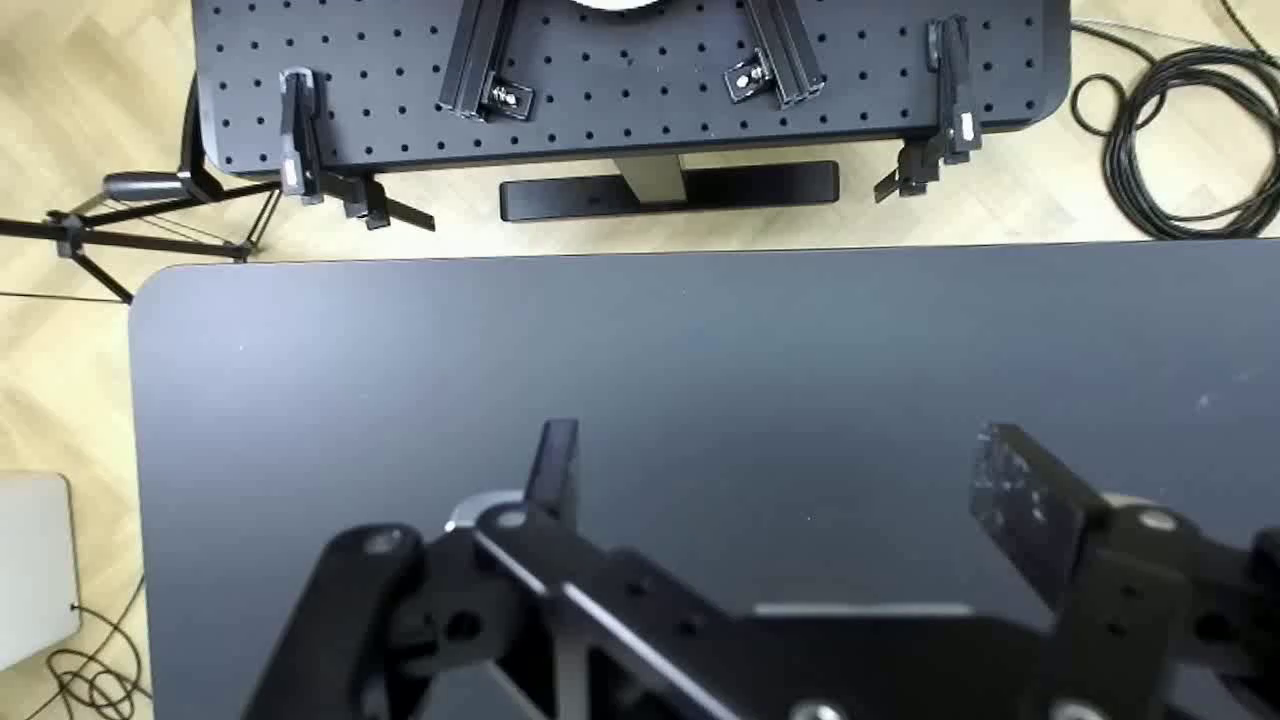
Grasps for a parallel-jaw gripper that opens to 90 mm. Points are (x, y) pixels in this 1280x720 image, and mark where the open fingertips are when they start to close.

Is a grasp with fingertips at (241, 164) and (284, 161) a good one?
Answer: No

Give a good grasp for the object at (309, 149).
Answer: [[273, 152], [340, 137]]

